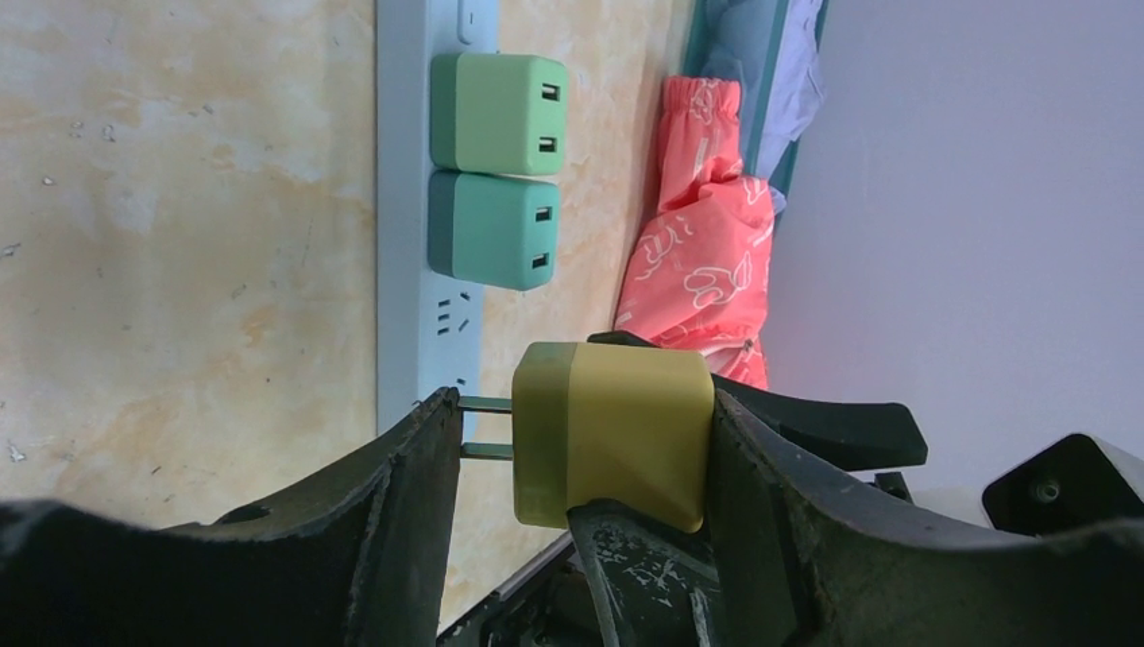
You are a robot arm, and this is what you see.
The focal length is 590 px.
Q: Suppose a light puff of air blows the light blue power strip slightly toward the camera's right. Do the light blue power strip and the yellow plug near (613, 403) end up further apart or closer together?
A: closer together
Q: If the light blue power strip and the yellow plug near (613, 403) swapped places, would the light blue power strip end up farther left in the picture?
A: no
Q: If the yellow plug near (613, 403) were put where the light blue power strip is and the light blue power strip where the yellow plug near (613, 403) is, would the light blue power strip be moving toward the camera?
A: yes
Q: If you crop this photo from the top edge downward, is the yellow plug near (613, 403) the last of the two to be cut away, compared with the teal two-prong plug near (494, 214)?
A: yes
